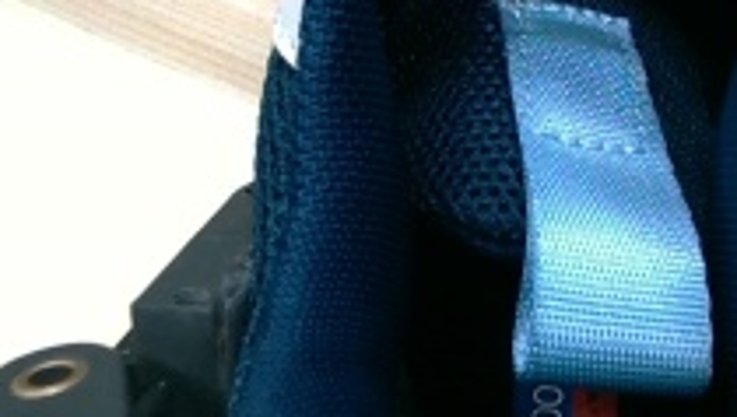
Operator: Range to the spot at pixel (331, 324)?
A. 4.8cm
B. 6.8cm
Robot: B
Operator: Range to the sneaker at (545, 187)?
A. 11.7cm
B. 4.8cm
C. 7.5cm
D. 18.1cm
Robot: C
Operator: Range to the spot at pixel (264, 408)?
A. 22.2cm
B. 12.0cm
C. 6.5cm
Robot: C
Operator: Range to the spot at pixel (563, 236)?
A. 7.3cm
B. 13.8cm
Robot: A
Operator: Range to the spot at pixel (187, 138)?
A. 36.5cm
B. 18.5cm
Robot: B
